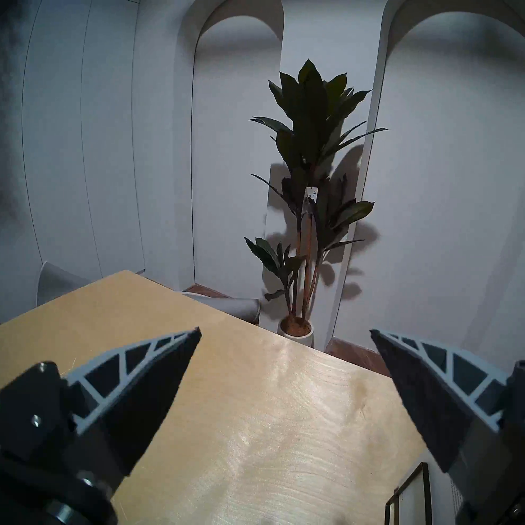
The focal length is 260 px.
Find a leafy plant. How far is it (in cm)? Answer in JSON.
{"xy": [316, 104], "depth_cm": 92.6}
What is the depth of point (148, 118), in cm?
167.6
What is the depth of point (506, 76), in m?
0.927
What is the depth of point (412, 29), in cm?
104.5
